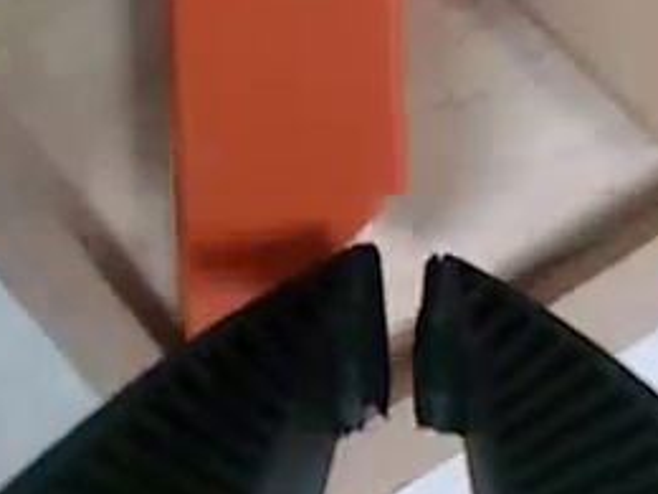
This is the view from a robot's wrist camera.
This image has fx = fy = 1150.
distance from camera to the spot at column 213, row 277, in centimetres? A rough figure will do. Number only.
13
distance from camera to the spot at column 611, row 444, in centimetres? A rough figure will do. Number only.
10
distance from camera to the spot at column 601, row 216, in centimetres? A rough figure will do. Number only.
13
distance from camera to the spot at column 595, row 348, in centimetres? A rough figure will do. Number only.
11
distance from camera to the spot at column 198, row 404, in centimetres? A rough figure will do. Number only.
10
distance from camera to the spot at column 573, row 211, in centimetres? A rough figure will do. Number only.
13
